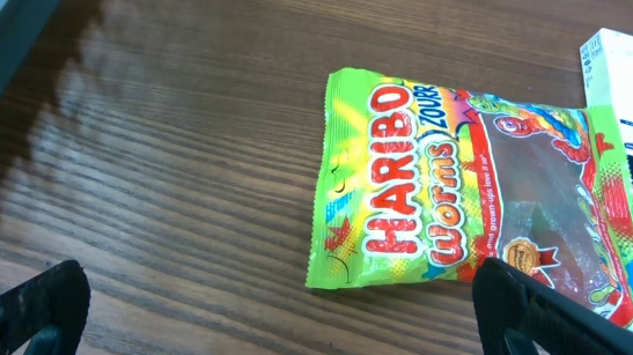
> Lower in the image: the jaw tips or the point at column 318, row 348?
the point at column 318, row 348
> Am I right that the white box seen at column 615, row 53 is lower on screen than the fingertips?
no
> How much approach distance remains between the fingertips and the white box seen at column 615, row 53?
approximately 19.0 centimetres
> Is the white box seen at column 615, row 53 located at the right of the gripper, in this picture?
yes
